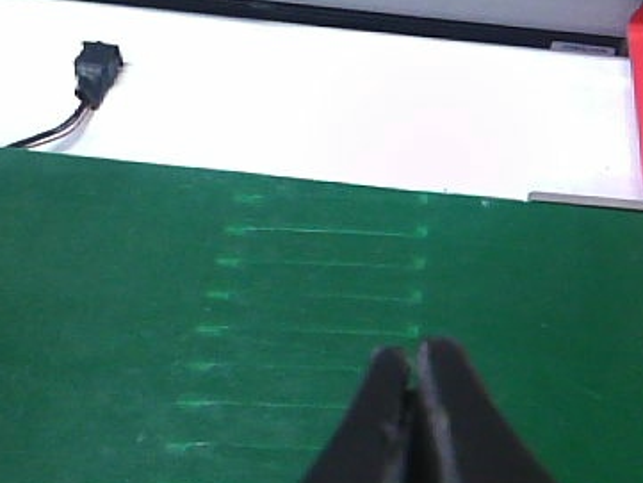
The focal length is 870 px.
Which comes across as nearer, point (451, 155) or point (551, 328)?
point (551, 328)

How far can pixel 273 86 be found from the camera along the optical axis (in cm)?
49.7

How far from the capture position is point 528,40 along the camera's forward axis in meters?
0.515

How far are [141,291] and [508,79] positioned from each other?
26.2cm

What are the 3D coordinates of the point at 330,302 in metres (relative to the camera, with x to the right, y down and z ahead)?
(0.003, 0.022, 0.330)

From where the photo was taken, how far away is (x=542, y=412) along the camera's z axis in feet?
0.992

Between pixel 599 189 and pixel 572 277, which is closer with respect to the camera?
pixel 572 277

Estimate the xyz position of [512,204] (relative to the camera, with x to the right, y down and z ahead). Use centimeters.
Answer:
(7.8, -1.5, 35.3)

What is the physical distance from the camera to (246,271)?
33.9cm

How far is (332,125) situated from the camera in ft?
1.568

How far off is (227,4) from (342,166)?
148 millimetres

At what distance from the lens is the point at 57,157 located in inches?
14.69

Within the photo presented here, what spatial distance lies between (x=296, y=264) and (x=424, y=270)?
49 mm

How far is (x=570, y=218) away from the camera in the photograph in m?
0.348

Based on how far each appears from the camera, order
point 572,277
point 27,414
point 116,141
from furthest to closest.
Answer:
point 116,141 > point 572,277 > point 27,414

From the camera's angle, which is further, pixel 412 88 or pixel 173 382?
pixel 412 88

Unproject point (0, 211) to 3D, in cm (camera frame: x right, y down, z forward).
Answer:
(-12.4, -1.3, 35.9)

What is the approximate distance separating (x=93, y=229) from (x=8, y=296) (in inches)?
1.53

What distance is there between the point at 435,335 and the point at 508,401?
0.115ft

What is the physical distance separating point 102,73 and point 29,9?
0.277ft

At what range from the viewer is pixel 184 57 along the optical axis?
20.15 inches

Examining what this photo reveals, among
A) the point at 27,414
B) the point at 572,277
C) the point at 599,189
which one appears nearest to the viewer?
the point at 27,414

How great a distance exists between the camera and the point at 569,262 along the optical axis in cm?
33.6
